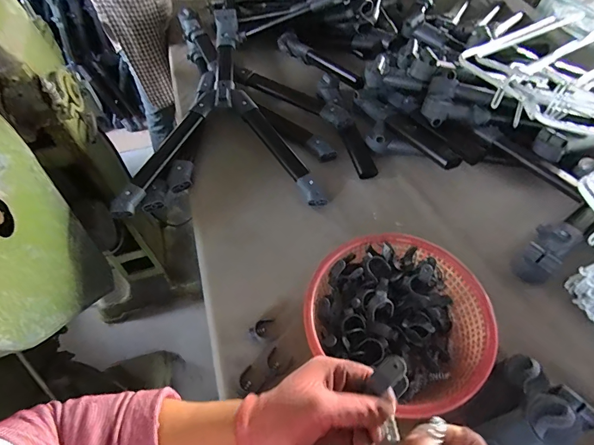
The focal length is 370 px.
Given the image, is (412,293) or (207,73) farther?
(207,73)

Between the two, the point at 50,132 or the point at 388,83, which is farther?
the point at 388,83

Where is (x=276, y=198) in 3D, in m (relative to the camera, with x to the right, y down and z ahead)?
(-0.049, -0.056, 0.862)

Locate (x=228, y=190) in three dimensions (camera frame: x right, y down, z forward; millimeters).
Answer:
(-168, -78, 894)

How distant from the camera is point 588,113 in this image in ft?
2.596

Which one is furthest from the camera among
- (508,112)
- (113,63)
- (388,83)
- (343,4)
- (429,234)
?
(113,63)

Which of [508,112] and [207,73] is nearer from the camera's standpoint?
[508,112]

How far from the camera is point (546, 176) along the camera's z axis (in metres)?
0.840

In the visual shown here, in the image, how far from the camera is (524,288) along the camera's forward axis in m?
0.718

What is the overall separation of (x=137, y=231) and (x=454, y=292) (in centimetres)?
100.6

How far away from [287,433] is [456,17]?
145.7cm

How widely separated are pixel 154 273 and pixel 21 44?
85.7 cm

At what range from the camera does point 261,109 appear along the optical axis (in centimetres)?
98.3

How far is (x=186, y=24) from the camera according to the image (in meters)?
1.219

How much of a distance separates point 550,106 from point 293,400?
0.886 meters

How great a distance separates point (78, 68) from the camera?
193.0cm

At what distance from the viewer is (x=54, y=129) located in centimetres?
89.1

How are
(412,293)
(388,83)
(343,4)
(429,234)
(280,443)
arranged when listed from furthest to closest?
(343,4) → (388,83) → (429,234) → (412,293) → (280,443)

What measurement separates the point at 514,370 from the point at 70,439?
60.4cm

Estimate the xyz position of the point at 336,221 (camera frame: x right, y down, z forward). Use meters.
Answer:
(0.089, -0.002, 0.823)

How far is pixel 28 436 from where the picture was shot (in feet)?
0.944

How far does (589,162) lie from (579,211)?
136 millimetres

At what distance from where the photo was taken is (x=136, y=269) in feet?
4.586
